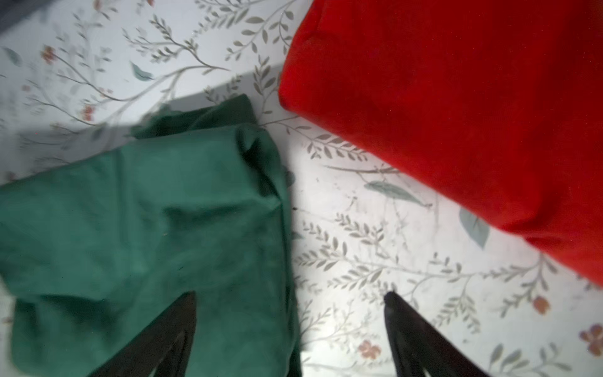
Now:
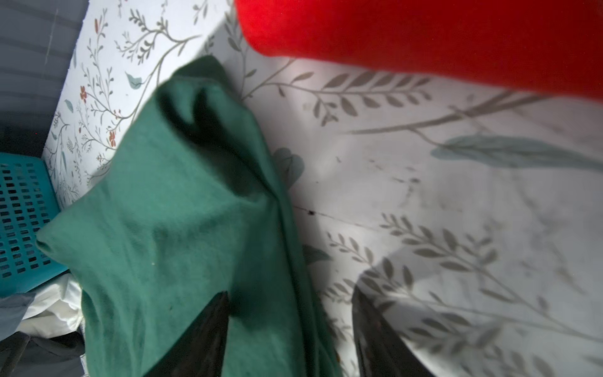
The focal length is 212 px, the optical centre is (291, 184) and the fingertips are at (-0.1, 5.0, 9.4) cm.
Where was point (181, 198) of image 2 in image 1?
[207, 190]
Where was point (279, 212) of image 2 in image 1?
[281, 210]
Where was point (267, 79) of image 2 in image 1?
[279, 120]
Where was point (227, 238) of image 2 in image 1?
[240, 221]
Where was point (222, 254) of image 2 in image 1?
[234, 232]
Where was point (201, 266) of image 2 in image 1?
[216, 239]
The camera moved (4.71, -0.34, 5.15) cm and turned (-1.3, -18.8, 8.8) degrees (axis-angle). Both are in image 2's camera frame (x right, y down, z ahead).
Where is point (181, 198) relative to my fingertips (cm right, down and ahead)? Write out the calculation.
In image 1: (207, 190)
Lens distortion: small
Corrected for the turn = (207, 190) rotated by (1.3, 18.8, -8.8) degrees = (282, 192)
Parallax in x = 282 - 181 = 101 px
Pixels from centre = 282 - 291 = -9 px
Depth = (focal length × move right - pixels from centre × move ahead) / parallax = (212 × 4.71 - (-9) × 5.15) / 101 = (998.52 - (-46.35)) / 101 = 1044.87 / 101 = 10.3 cm
Right of the camera = (x - centre x) × depth / focal length = (181 - 291) × 10.3 / 212 = -5.3 cm
Down from the camera = (y - centre y) × depth / focal length = (198 - 184) × 10.3 / 212 = 0.7 cm
Offset = (right, down, depth) - fingertips = (-5.3, 0.7, 10.3) - (-0.1, 5.0, 9.4) = (-5.2, -4.3, 0.9) cm
If I closed now, would that point be between the fingertips? no
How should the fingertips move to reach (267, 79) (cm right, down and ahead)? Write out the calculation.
In image 1: (279, 120)
Lens distortion: small
Corrected for the turn = (279, 120) rotated by (1.3, 18.8, -8.8) degrees = (339, 110)
Parallax in x = 339 - 267 = 72 px
Pixels from centre = 339 - 291 = 48 px
Depth = (focal length × move right - pixels from centre × move ahead) / parallax = (212 × 4.71 - 48 × 5.15) / 72 = (998.52 - 247.2) / 72 = 751.32 / 72 = 10.4 cm
Right of the camera ≈ -1.2 cm
Down from the camera ≈ -4.8 cm
Offset = (right, down, depth) - fingertips = (-1.2, -4.8, 10.4) - (-0.1, 5.0, 9.4) = (-1.1, -9.8, 1.0) cm
If I closed now, would that point be between the fingertips? no
